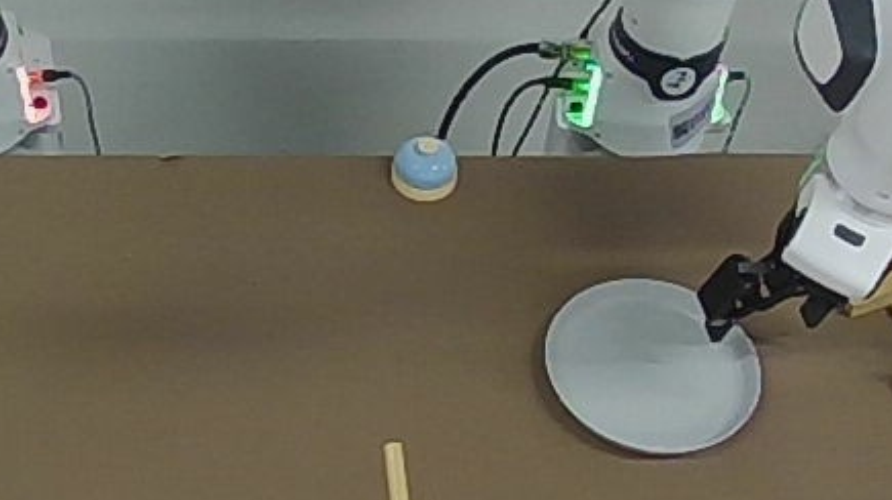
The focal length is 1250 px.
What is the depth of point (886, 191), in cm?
86.4
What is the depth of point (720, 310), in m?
1.01
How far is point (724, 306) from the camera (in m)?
1.01
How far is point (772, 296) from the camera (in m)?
1.01
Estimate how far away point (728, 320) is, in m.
1.03
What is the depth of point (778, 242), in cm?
97.7
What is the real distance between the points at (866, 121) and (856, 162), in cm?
3.2
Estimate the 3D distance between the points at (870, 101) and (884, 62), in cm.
2.6
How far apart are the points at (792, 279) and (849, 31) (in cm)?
21.5
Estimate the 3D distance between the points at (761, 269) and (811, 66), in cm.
16.8
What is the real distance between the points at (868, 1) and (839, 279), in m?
0.19
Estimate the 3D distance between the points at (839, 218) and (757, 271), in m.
0.10
